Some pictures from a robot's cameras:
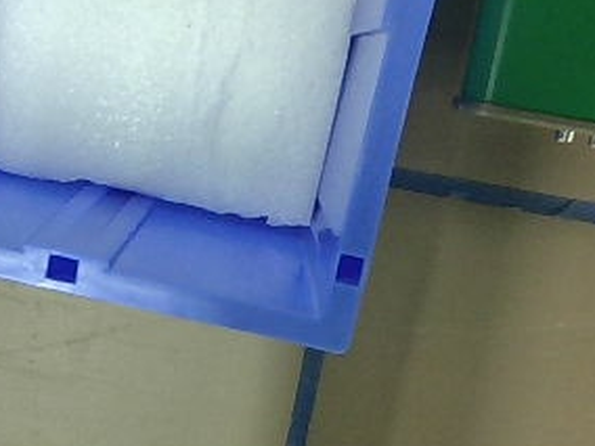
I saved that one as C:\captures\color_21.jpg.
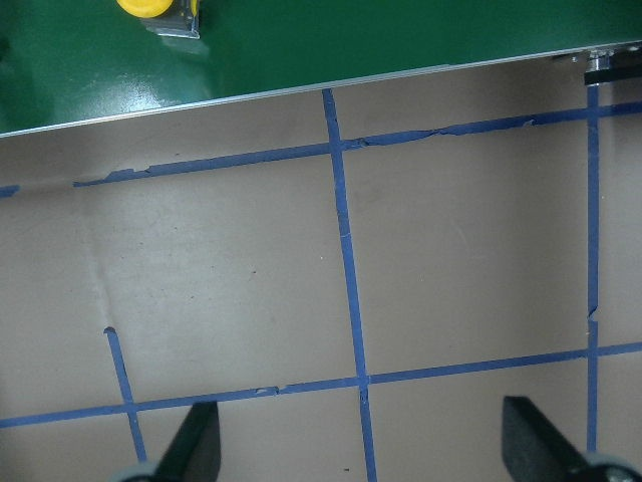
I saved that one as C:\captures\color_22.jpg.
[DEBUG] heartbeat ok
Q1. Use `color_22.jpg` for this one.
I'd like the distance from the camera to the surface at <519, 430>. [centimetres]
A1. 13.2

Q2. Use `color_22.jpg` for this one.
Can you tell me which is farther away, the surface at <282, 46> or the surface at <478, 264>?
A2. surface at <478, 264>

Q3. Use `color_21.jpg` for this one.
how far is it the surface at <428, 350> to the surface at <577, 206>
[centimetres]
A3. 10.1

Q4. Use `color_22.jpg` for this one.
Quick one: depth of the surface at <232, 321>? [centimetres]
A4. 46.4

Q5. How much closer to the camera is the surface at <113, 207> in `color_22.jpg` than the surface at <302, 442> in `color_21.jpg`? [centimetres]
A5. 6.8

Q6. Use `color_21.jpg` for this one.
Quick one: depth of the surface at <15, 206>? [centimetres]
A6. 38.9

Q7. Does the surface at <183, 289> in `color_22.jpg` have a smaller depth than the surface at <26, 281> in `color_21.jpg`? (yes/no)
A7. No.

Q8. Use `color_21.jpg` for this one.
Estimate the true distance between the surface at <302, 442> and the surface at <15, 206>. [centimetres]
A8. 20.3

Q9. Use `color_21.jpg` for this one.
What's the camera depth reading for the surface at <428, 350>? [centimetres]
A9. 49.4

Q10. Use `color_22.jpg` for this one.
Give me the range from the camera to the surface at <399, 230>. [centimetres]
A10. 44.5

